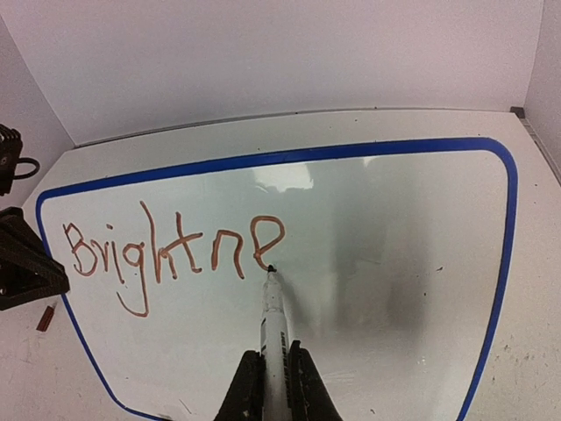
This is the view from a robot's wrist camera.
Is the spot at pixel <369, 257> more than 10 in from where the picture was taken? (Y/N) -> N
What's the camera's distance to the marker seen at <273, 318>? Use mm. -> 113 mm
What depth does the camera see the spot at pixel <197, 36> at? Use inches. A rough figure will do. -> 19 in
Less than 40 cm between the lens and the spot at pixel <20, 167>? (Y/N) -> N
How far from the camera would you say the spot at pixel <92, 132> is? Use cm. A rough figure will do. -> 76 cm
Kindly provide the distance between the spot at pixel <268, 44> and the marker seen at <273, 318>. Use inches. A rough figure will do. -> 20 in
